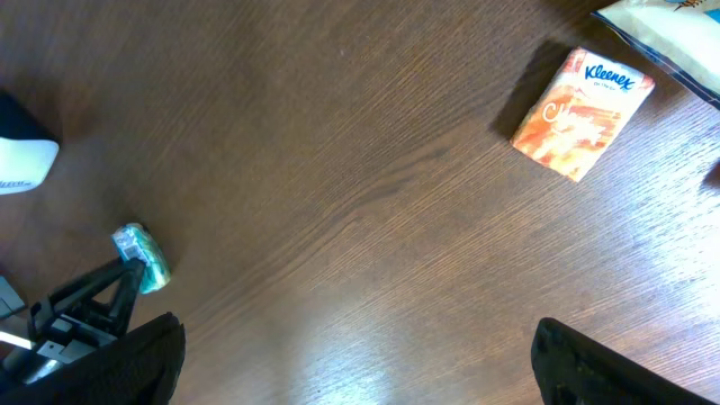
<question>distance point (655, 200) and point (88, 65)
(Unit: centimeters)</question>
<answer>52.0 centimeters</answer>
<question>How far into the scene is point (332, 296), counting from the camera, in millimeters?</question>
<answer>375 millimeters</answer>
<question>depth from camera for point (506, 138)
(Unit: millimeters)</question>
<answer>282 millimeters</answer>
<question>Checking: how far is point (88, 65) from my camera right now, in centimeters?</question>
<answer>36.4 centimeters</answer>
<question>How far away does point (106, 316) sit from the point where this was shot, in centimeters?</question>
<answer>35.2 centimeters</answer>
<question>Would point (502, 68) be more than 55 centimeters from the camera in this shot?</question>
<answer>nope</answer>
